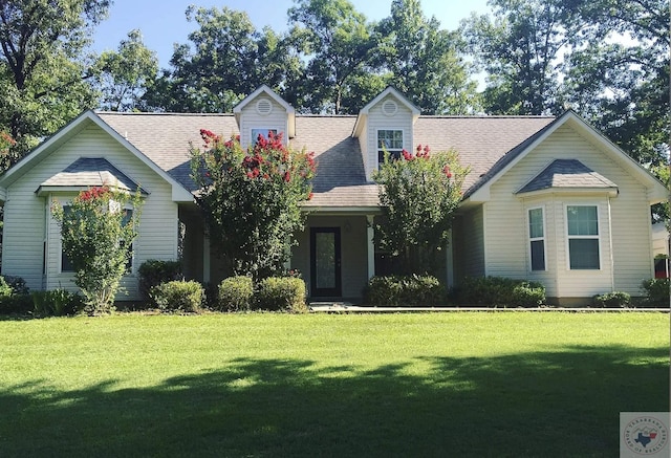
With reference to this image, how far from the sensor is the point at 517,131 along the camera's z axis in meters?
20.2

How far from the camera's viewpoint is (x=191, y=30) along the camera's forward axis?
36.1 m

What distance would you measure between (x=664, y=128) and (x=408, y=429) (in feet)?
90.7

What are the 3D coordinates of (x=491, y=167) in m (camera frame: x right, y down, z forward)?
(5.02, -1.99, 17.94)

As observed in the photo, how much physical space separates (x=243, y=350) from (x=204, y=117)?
14.1m

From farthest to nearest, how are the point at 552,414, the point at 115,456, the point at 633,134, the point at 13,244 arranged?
the point at 633,134
the point at 13,244
the point at 552,414
the point at 115,456

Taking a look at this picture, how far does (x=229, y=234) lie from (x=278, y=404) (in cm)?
900

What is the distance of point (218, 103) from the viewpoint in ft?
113

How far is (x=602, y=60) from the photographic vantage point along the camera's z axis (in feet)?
94.1

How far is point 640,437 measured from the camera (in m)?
3.53

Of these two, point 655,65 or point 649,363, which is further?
point 655,65

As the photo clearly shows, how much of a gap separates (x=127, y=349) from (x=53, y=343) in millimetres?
1437

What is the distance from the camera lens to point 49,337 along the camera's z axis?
29.3 feet

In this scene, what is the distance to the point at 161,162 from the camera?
17391mm

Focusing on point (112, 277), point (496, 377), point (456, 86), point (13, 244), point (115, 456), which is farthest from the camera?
point (456, 86)

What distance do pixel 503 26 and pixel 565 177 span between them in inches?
912

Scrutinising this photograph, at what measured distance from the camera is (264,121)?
17516mm

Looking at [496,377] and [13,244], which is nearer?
[496,377]

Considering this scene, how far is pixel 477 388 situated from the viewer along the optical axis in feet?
18.3

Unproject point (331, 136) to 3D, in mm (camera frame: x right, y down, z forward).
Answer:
(-131, -3289, 19828)

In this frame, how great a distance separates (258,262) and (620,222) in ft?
33.2

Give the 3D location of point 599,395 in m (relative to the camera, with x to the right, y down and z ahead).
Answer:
(2.51, 1.58, 5.29)
